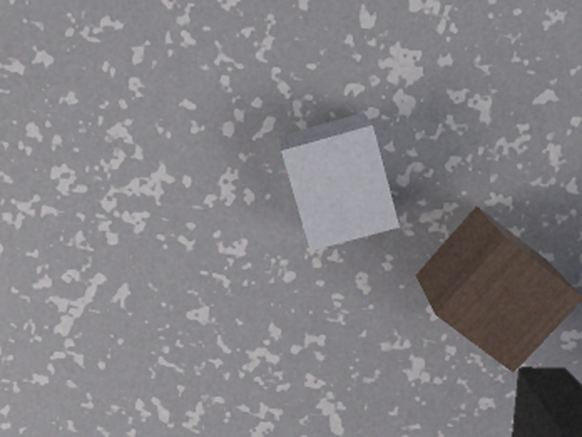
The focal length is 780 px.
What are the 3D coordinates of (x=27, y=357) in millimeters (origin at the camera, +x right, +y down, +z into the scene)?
(-90, 47, 267)

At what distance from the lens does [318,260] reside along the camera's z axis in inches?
10.21

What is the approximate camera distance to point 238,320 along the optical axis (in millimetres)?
265

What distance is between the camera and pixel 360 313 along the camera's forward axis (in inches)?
10.47

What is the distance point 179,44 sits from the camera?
23.5 cm

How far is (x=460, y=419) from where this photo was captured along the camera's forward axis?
0.918 ft

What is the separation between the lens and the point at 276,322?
0.266 m

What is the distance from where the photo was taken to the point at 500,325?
235 millimetres

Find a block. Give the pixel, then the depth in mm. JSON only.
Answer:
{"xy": [338, 181], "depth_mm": 230}

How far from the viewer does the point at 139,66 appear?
0.778ft
